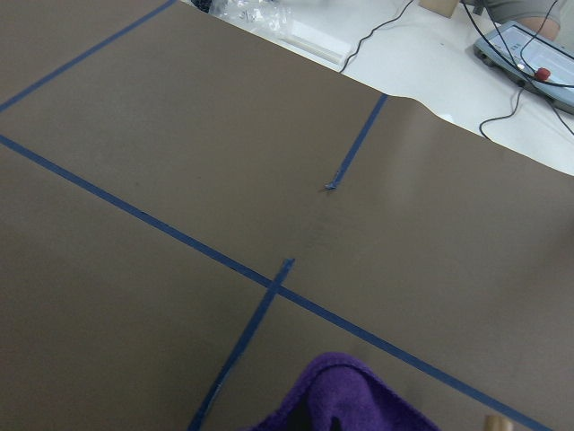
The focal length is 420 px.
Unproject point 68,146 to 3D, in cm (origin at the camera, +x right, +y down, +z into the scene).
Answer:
(-26.2, -8.5, 49.8)

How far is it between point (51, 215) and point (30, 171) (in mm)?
69

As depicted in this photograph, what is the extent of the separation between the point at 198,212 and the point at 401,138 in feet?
1.05

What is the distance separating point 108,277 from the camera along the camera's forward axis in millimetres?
411

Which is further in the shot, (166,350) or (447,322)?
(447,322)

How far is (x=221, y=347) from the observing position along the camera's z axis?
390mm

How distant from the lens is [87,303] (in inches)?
15.45

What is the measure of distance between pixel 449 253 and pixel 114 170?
0.41 m

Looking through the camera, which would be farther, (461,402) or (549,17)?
(549,17)

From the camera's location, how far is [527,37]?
3.445 ft

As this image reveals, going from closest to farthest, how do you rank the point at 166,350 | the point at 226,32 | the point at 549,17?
1. the point at 166,350
2. the point at 226,32
3. the point at 549,17

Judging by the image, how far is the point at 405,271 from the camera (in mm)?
476

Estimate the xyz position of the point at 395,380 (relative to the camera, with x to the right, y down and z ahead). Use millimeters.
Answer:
(103, 156, 400)

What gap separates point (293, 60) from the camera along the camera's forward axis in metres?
0.68

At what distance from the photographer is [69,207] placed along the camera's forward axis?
0.45 metres

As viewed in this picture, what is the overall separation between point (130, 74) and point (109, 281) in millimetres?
326

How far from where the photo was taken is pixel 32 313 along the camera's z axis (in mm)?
378

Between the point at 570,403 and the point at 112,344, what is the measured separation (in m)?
0.45

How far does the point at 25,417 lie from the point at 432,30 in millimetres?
1118

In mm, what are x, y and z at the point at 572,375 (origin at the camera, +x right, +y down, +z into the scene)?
(299, 165, 434)

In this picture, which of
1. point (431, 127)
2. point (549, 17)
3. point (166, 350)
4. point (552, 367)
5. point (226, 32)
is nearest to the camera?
point (166, 350)

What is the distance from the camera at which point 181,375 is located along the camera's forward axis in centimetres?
36.9

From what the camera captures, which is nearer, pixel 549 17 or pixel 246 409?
pixel 246 409
